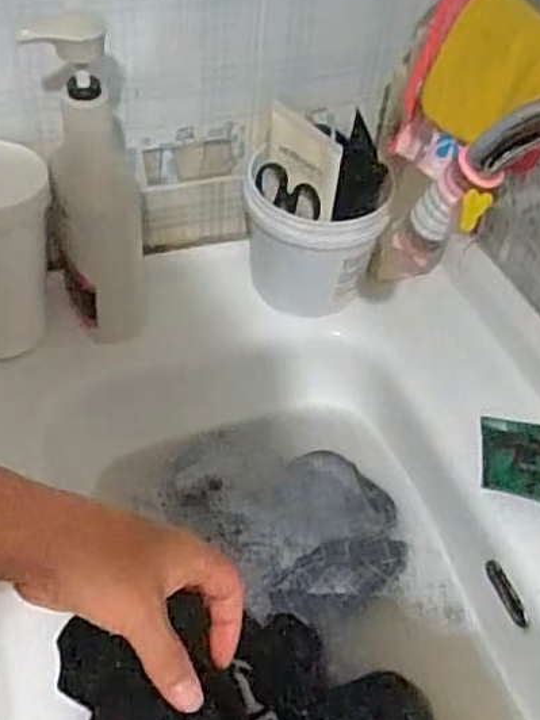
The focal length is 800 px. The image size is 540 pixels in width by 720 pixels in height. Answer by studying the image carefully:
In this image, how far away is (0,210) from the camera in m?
0.561

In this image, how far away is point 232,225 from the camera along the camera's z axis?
30.50 inches

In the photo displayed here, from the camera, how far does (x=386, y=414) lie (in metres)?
0.724

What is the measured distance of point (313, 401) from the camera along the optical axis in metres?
0.749

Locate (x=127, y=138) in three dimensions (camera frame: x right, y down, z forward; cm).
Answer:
(-12.3, -19.2, 68.7)

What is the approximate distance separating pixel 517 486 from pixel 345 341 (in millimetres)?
207

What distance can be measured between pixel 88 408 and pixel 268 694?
0.296 meters

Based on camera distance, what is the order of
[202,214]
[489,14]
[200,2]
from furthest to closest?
[202,214]
[200,2]
[489,14]

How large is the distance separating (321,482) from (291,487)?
0.027 meters

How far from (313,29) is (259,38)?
0.145ft

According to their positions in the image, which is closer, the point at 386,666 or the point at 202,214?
the point at 386,666

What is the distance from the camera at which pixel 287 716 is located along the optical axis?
571mm

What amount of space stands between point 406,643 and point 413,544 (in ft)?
0.262

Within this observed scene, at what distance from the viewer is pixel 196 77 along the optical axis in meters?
0.654

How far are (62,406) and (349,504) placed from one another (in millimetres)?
271

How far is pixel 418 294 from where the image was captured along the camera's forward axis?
2.427 ft

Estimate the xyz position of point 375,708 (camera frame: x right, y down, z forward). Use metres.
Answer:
(0.076, 0.252, 0.587)

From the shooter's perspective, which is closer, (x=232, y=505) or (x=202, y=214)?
(x=232, y=505)

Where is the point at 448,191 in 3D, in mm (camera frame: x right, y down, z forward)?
(104, -98, 471)

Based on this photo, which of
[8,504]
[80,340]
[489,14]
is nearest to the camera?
[8,504]

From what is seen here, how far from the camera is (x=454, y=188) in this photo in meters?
0.469

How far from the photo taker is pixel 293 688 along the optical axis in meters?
0.590

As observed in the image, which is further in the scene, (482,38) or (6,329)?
(6,329)
